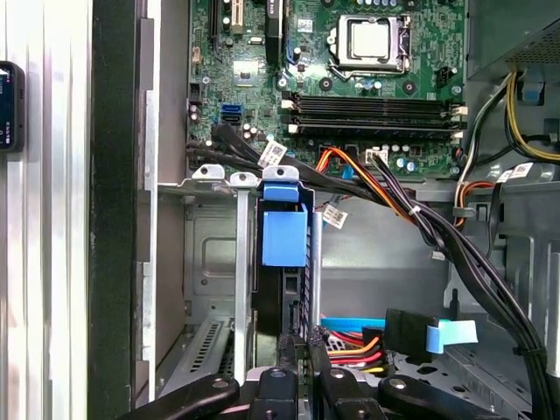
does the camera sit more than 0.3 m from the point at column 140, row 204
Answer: Nope
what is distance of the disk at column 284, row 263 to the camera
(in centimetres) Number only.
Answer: 16.6
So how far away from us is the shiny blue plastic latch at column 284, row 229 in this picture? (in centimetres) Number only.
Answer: 16.6
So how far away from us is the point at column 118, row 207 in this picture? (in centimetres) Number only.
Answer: 14.6
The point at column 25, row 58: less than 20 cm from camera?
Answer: Nope
